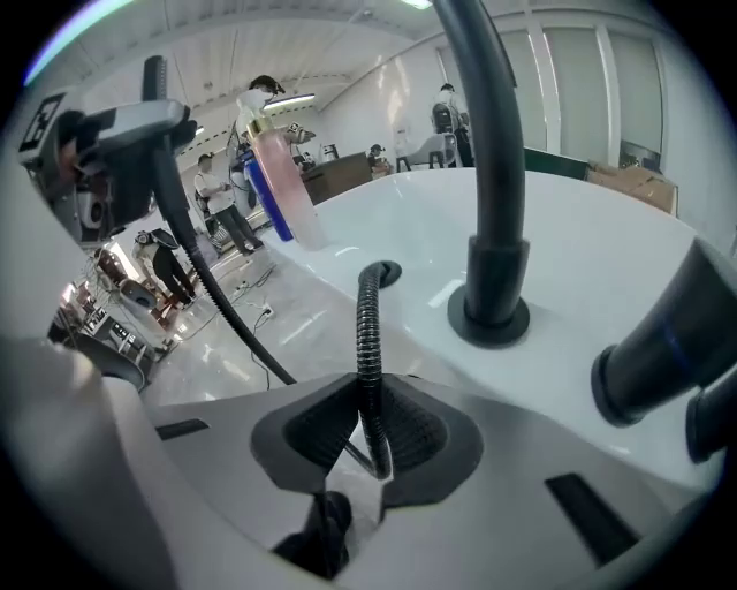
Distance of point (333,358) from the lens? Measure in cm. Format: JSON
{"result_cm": 82.2}

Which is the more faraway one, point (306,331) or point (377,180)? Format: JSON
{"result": "point (306,331)"}

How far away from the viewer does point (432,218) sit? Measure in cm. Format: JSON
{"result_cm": 75.6}

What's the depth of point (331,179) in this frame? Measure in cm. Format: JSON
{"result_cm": 124.4}

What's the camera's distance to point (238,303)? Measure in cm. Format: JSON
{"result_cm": 151.9}

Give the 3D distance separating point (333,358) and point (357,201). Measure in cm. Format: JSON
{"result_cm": 75.1}

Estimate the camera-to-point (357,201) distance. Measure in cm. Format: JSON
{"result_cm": 72.7}

